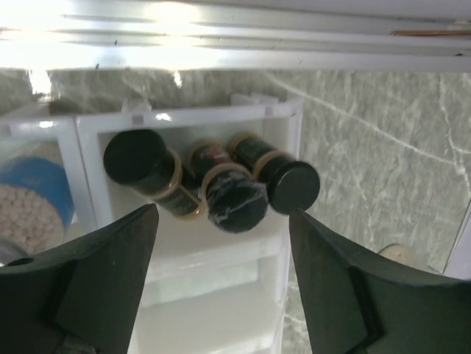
<question>Does the ray from the fingers go within 30mm of the black-lidded jar near [291, 180]?</question>
<answer>no</answer>
<question>What forward distance along the tool axis separates the fingertips from the black-lidded jar near [291, 180] in millimeters?</question>
<answer>42</answer>
